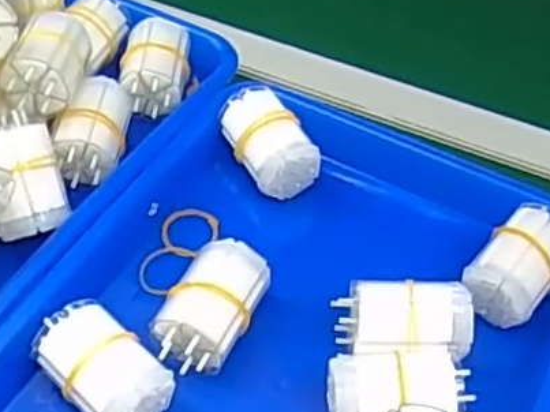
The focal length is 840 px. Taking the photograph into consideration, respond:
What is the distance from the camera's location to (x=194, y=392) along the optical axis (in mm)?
413

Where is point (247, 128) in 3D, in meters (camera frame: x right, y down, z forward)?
(-0.016, -0.044, 0.482)

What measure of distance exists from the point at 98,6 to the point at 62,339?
247mm

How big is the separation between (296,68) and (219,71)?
0.065 m

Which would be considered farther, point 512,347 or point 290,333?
point 290,333

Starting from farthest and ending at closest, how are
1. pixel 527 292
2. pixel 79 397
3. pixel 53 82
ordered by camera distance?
pixel 53 82 > pixel 527 292 > pixel 79 397

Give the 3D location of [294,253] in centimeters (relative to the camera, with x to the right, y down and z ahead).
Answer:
(1.2, 2.8, 50.6)

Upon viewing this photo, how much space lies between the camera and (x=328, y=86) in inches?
22.68

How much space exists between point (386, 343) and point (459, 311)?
0.038 metres

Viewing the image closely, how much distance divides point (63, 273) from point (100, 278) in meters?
0.020

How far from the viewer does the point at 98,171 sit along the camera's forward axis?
1.570ft

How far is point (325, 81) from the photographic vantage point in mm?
576

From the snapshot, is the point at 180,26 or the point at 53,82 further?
the point at 180,26

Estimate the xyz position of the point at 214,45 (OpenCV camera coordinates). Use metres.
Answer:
(-0.038, -0.103, 0.542)

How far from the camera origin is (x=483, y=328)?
43.6cm

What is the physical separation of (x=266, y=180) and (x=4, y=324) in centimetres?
15.6

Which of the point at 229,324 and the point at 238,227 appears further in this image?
the point at 238,227

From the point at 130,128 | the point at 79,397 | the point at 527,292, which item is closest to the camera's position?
the point at 79,397

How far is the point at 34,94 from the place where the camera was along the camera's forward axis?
0.469 metres

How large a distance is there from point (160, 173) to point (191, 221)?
0.032m

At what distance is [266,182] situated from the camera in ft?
1.549

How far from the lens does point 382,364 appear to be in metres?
0.383

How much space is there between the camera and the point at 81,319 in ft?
1.300
